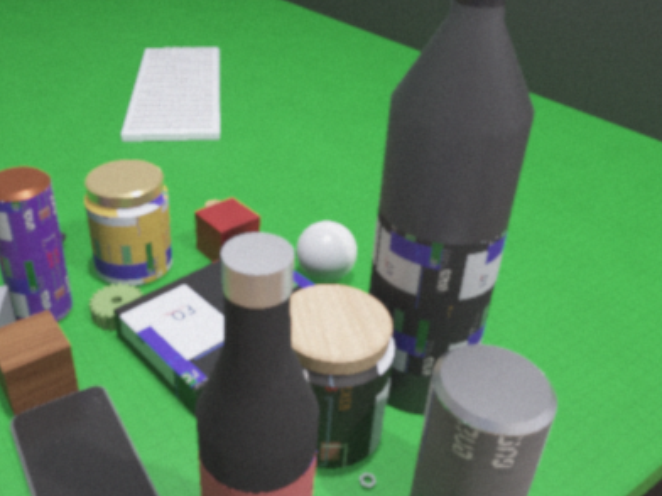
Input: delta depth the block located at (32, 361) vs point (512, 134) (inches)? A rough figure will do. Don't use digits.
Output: three inches
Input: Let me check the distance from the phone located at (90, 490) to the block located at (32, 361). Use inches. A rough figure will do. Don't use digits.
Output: four inches
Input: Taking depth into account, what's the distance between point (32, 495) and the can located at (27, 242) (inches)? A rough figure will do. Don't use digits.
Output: seven inches
